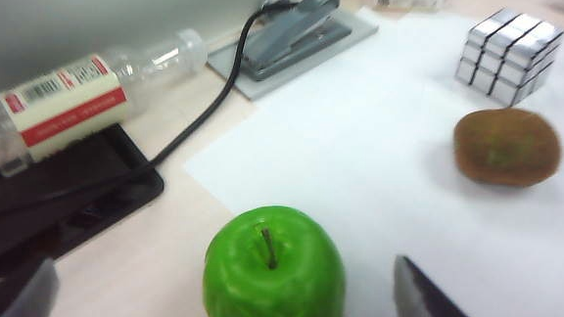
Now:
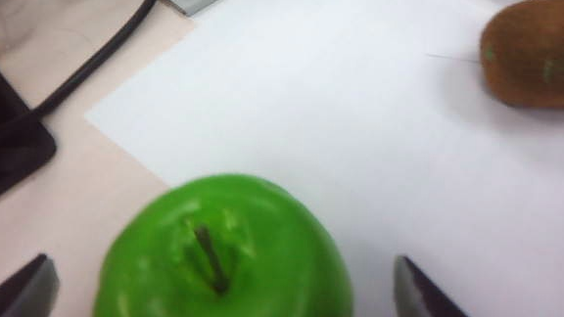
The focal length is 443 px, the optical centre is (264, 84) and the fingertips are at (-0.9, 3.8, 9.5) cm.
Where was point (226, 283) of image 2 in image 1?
[274, 264]
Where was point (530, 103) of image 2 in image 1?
[481, 179]
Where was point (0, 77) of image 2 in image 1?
[127, 137]
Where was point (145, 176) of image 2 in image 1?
[221, 208]
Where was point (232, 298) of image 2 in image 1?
[278, 268]
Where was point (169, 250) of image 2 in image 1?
[246, 241]
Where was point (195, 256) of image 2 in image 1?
[259, 246]
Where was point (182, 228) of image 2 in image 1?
[253, 231]
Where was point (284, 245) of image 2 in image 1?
[308, 244]
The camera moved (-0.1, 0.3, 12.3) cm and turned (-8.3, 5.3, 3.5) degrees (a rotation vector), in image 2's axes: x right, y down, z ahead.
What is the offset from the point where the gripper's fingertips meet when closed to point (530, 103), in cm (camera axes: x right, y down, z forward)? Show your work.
In image 1: (481, 179)
Lens distortion: small
With the camera's turn undone = (481, 179) rotated by (8.3, -5.3, -3.5) degrees = (432, 100)
Parallax in x = 432 - 530 = -98 px
Pixels from centre = 432 - 264 = 168 px
Depth = (focal length * move right - pixels from centre * move ahead) / parallax = (443 * (-0.1) - 168 * 12.3) / (-98) = (-44.3 - 2066.4) / (-98) = -2110.7 / (-98) = 21.5 cm
Right of the camera = (x - centre x) * depth / focal length = (530 - 264) * 21.5 / 443 = 12.9 cm
Down from the camera = (y - centre y) * depth / focal length = (103 - 84) * 21.5 / 443 = 0.9 cm
From the fingertips = (right, down, depth) - fingertips = (12.9, 0.9, 21.5) - (-0.9, 3.8, 9.5) = (13.8, -2.9, 12.0) cm
Would closing now pinch that exact spot? no
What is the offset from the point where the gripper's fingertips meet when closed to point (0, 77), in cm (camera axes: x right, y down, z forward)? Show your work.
In image 1: (127, 137)
Lens distortion: small
With the camera's turn undone = (127, 137) rotated by (8.3, -5.3, -3.5) degrees = (84, 83)
Parallax in x = 84 - 0 = 84 px
Pixels from centre = 84 - 264 = -180 px
Depth = (focal length * move right - pixels from centre * move ahead) / parallax = (443 * (-0.1) - (-180) * 12.3) / 84 = (-44.3 - (-2214)) / 84 = 2169.7 / 84 = 25.8 cm
Right of the camera = (x - centre x) * depth / focal length = (0 - 264) * 25.8 / 443 = -15.4 cm
Down from the camera = (y - centre y) * depth / focal length = (77 - 84) * 25.8 / 443 = -0.4 cm
From the fingertips = (right, down, depth) - fingertips = (-15.4, -0.4, 25.8) - (-0.9, 3.8, 9.5) = (-14.5, -4.2, 16.3) cm
Would closing now pinch that exact spot? no
